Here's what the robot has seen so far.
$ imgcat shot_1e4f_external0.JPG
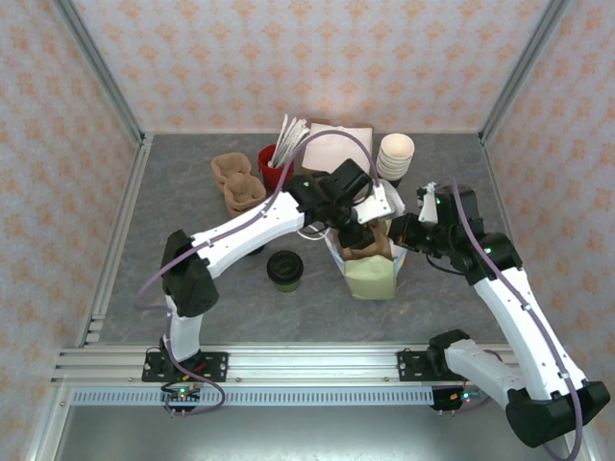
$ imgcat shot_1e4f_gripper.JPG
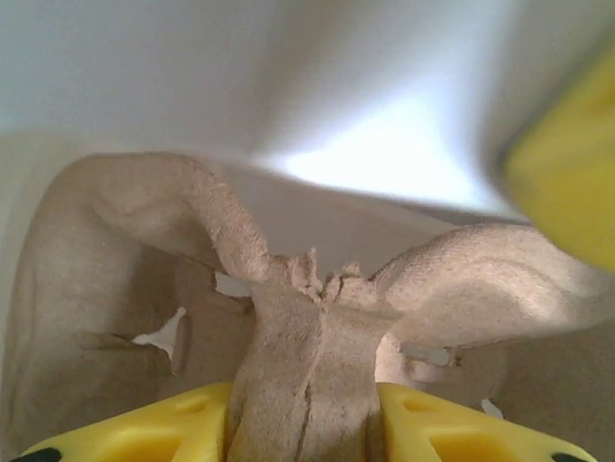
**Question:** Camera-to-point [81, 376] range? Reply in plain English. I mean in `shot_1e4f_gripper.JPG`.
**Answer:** Estimated at 113 mm.

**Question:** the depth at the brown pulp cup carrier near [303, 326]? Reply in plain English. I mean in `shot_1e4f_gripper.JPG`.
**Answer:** About 75 mm.

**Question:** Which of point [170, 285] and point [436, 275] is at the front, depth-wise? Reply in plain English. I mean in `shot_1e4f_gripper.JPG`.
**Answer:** Point [436, 275] is nearer the lens.

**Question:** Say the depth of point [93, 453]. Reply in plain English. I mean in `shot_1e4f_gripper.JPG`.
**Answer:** It's about 62 mm away.

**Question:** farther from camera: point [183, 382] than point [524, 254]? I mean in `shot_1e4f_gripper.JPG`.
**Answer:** yes

